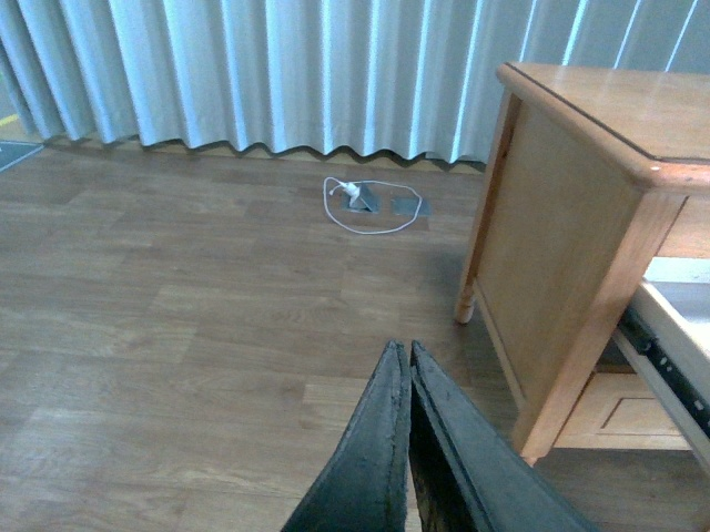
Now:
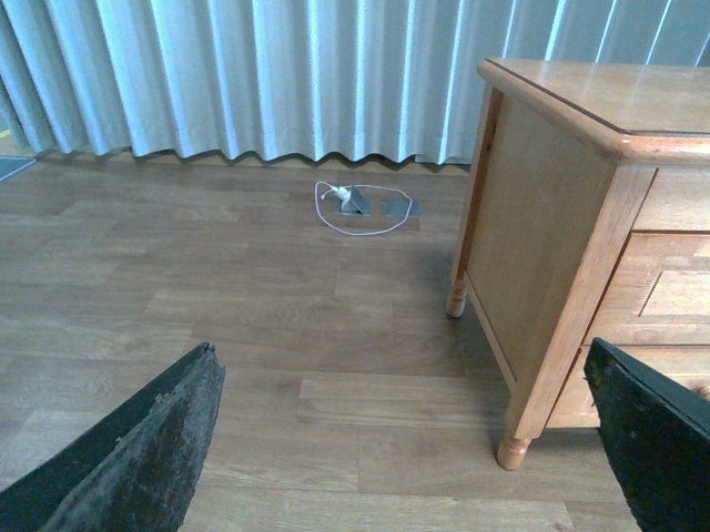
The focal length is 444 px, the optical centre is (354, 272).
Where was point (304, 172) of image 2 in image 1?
[313, 165]
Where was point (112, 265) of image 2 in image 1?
[118, 258]
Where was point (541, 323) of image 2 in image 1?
[554, 343]
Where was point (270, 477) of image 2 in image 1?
[271, 484]
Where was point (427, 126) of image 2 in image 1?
[439, 124]
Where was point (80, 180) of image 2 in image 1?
[87, 168]
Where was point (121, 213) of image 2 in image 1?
[128, 204]
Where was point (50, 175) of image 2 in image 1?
[57, 163]
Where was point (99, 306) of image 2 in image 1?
[103, 301]
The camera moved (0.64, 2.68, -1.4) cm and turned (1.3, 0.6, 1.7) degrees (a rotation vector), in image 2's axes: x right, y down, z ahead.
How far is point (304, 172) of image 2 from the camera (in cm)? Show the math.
Same point in image 1: (313, 165)
Lens distortion: small
With the camera's turn undone = (313, 165) rotated by (-1.3, -0.6, -1.7) degrees = (306, 177)
Disparity in y = 177 − 172 = 5 px, too small to triangulate
Depth ≈ 169.4 cm
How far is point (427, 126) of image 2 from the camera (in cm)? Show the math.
Same point in image 1: (439, 124)
Lens distortion: small
With the camera's turn undone = (439, 124) rotated by (-1.3, -0.6, -1.7) degrees = (429, 133)
Disparity in y = 133 − 126 = 7 px, too small to triangulate
Depth ≈ 163.2 cm
